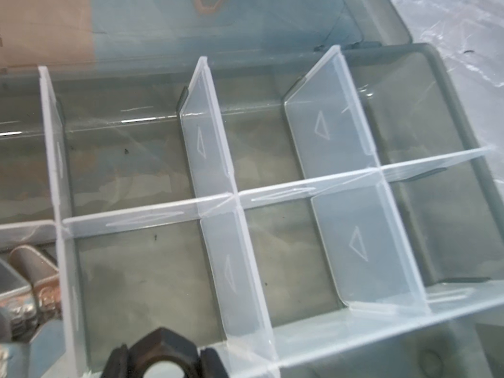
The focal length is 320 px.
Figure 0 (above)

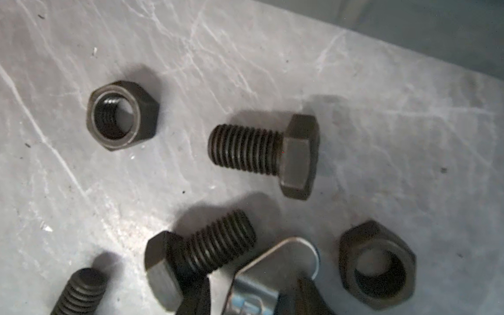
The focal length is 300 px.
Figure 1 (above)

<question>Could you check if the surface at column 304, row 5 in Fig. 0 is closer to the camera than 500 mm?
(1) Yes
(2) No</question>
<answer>(1)</answer>
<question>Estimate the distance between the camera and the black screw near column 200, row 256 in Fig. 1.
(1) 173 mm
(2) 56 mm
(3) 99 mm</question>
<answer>(3)</answer>
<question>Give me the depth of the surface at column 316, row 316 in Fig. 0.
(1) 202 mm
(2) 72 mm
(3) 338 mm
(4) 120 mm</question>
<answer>(1)</answer>
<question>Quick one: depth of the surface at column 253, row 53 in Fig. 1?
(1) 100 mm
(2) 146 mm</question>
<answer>(1)</answer>
